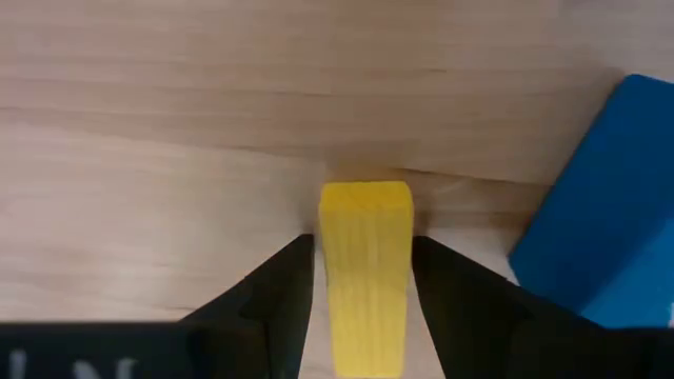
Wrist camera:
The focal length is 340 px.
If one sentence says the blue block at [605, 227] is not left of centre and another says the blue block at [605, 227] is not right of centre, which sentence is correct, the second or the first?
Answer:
the first
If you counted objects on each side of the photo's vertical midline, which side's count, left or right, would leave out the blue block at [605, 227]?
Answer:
left
